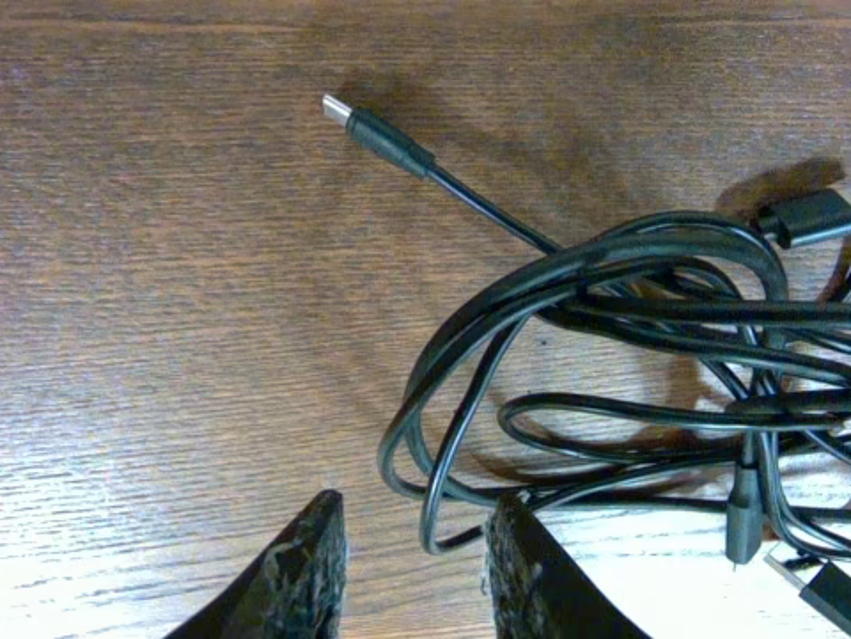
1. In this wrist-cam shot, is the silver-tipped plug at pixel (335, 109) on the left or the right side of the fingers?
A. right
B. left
B.
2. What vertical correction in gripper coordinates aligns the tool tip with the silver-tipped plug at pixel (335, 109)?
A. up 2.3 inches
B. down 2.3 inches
A.
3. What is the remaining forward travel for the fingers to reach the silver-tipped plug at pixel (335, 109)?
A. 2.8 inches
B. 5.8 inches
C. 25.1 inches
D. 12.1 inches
A.
